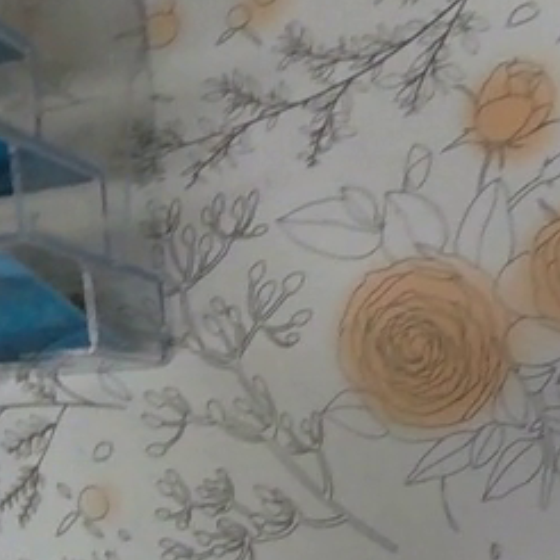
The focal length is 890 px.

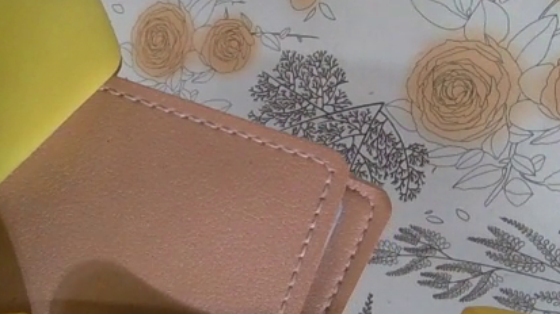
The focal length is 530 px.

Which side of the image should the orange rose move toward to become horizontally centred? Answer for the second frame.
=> Left
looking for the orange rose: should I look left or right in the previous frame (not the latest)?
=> Right
